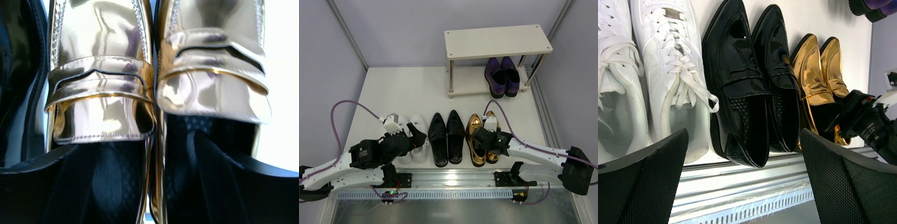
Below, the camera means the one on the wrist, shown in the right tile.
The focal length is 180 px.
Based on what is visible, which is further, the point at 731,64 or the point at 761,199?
the point at 761,199

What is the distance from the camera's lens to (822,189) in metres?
0.110

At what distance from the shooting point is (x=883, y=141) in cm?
31.2

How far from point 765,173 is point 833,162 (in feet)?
1.150

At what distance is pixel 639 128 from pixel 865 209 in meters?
0.223

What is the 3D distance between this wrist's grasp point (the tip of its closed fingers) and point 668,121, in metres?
0.120

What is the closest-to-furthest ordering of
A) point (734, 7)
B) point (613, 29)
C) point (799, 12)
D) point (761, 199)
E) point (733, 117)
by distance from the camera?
point (613, 29) < point (733, 117) < point (734, 7) < point (761, 199) < point (799, 12)

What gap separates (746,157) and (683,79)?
14.9 centimetres

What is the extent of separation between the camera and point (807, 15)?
0.484 meters

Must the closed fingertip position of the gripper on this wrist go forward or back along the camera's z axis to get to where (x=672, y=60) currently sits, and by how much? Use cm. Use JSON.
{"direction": "forward", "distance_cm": 6.5}

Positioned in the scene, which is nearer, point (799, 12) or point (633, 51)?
point (633, 51)

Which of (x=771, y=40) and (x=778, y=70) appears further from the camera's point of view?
(x=771, y=40)

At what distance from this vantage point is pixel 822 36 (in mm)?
521

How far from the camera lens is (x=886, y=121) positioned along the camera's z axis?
1.039 feet

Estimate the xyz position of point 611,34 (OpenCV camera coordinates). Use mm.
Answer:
(-144, -83, 191)

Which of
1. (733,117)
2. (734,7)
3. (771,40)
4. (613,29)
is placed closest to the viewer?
(613,29)

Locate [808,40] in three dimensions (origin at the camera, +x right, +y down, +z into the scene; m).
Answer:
(0.144, -0.172, 0.435)

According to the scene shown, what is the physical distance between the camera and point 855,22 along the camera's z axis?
61.7cm

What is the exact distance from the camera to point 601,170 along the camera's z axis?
0.071 metres

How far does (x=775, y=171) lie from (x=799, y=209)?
0.481 ft

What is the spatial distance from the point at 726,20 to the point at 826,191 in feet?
0.993

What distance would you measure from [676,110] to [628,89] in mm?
90

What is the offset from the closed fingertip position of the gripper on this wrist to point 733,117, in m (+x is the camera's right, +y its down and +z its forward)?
(-0.019, -0.011, 0.141)

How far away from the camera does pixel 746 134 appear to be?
347 millimetres

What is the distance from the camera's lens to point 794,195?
47.9 centimetres

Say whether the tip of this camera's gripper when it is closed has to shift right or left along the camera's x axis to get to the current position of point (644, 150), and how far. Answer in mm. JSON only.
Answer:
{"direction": "left", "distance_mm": 54}

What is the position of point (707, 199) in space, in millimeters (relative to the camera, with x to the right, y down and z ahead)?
(-77, 167, 351)
